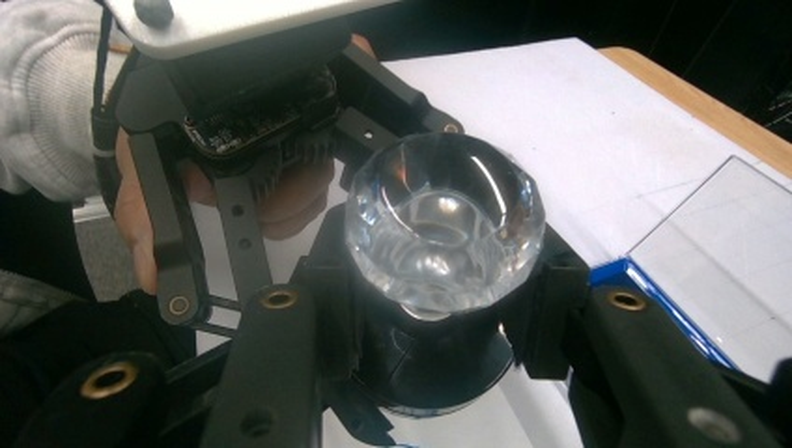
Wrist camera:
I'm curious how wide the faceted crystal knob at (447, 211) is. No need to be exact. 4 centimetres
